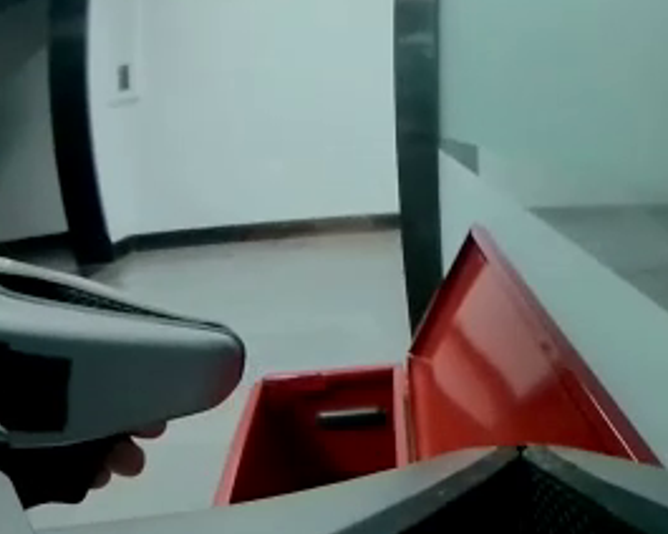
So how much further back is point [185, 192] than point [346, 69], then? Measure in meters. ~0.6 metres
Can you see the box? yes
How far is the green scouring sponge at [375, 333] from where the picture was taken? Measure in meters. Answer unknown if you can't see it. unknown
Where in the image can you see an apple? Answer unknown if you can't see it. unknown
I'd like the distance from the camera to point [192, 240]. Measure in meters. ~3.5 metres
